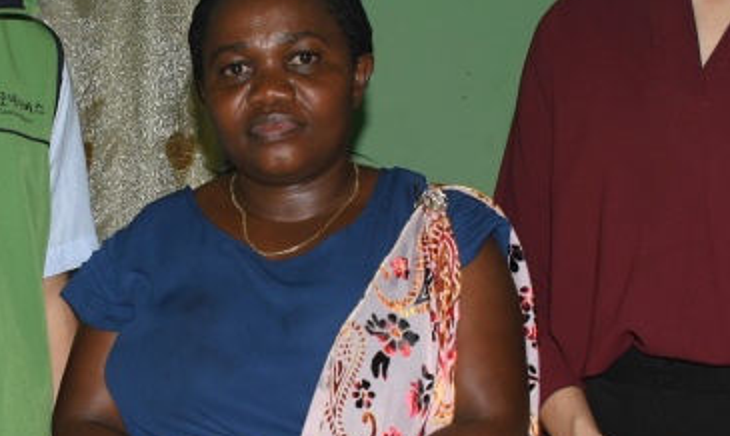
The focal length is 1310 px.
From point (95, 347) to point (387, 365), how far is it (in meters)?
0.34

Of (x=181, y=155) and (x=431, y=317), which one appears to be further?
(x=181, y=155)

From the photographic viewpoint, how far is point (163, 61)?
2933 millimetres

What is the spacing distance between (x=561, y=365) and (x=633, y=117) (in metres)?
0.29

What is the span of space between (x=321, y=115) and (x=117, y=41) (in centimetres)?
154

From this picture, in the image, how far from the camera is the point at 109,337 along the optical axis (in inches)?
58.6

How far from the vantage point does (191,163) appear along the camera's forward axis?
2.98m

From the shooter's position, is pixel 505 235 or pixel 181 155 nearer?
pixel 505 235

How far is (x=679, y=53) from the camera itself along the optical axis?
1451 mm

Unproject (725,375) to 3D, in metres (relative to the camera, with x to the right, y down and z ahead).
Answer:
(0.37, 0.16, 1.40)

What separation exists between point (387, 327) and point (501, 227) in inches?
7.3

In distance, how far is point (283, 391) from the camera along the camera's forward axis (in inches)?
56.5

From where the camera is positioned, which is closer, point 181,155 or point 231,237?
point 231,237

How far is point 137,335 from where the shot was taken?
1.48m

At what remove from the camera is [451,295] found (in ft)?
4.79

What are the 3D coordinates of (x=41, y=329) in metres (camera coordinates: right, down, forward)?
(-0.36, 0.12, 1.42)

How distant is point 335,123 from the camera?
4.94 ft

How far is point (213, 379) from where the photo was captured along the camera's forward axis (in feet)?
4.74

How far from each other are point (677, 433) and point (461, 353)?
0.24 meters

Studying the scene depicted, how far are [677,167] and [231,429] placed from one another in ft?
1.84

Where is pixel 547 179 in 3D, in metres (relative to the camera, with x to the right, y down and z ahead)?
(0.21, -0.05, 1.57)
